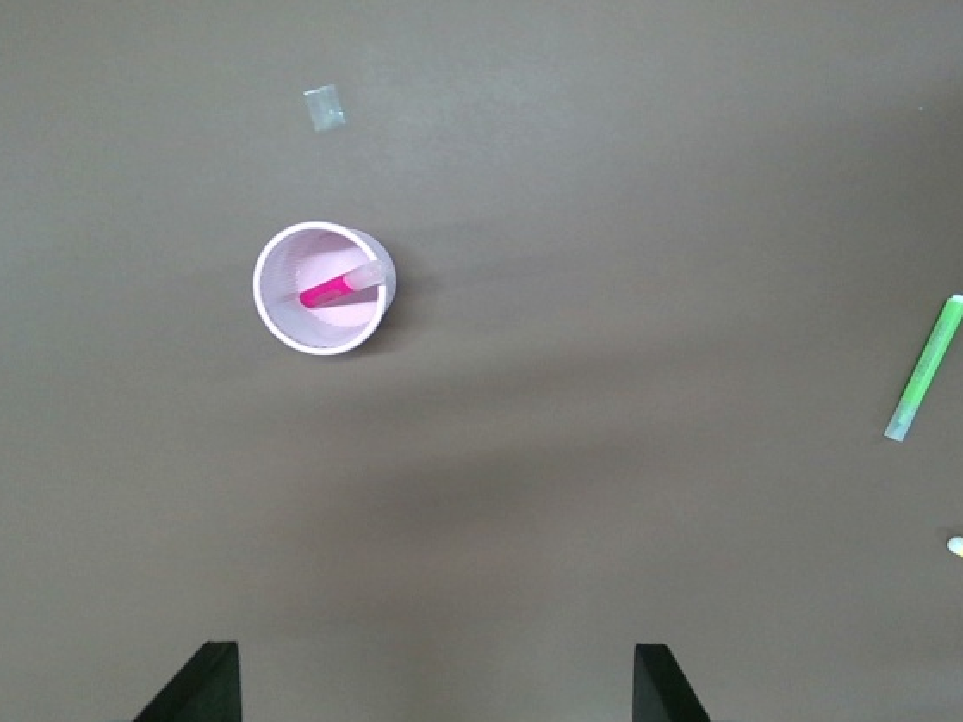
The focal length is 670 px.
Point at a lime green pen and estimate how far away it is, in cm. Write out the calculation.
Position in the image: (953, 311)
Edge pixels: (891, 439), (961, 295)
Size in the image = sqrt((961 - 891)**2 + (439 - 295)**2) = 160 px
Physical size ~ 13.1 cm
Distance from the camera = focal length * physical size / size in the image = 670 * 13.1 / 160 = 54.9 cm
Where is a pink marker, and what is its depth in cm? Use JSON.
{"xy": [364, 276], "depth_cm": 44.8}
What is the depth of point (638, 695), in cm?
14.1
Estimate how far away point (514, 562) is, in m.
0.616
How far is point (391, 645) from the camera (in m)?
0.636
